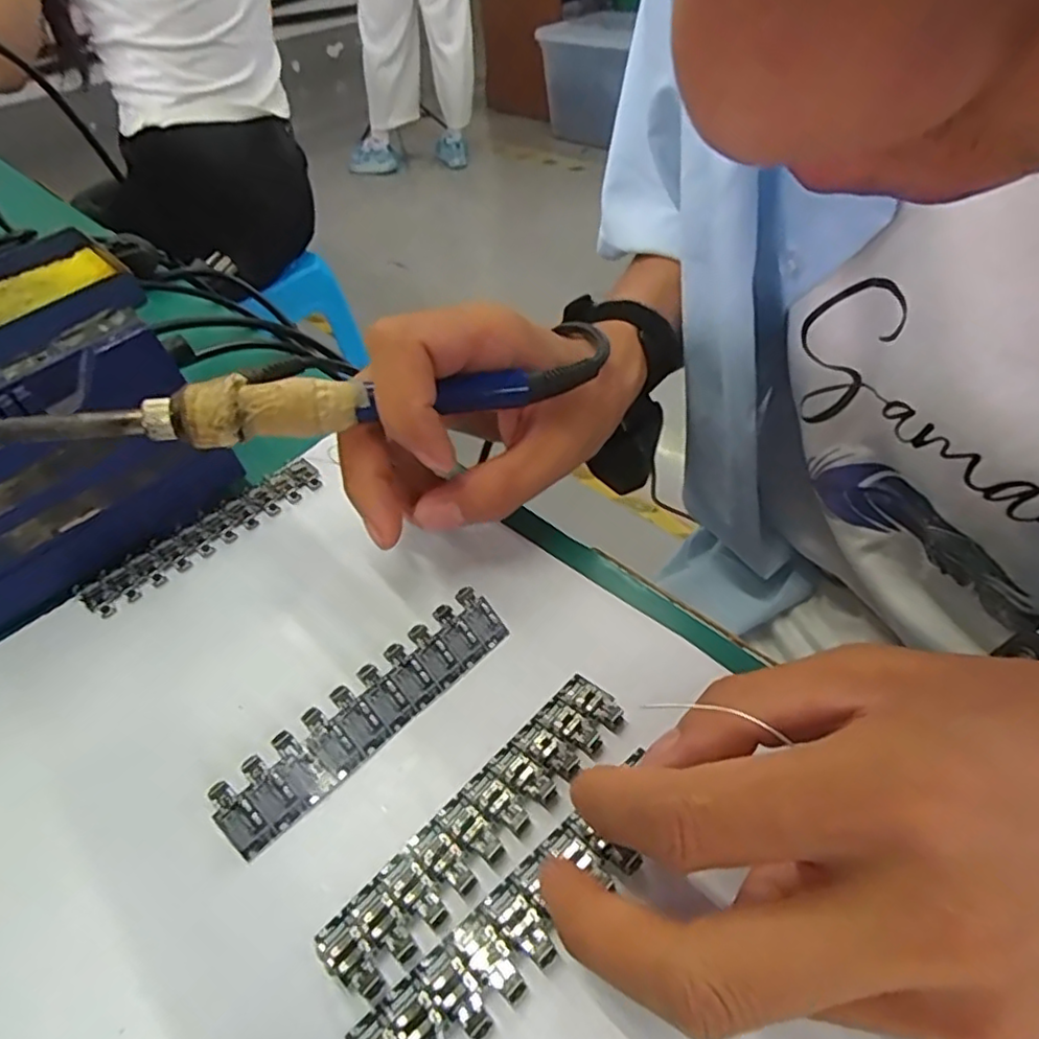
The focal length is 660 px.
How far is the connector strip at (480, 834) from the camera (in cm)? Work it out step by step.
Opposite edges: (605, 691), (333, 977)
Real span ≈ 12.0 cm
Span in the image = sqrt((605 - 333)^2 + (977 - 691)^2) = 395 px
Distance = focal length * real span / span in the image = 660 * 12.0 / 395 = 20.1 cm
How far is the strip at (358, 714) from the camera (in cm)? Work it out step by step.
Opposite edges: (220, 831), (495, 613)
Real span ≈ 11.8 cm
Span in the image = sqrt((495 - 220)^2 + (831 - 613)^2) = 351 px
Distance = focal length * real span / span in the image = 660 * 11.8 / 351 = 22.2 cm
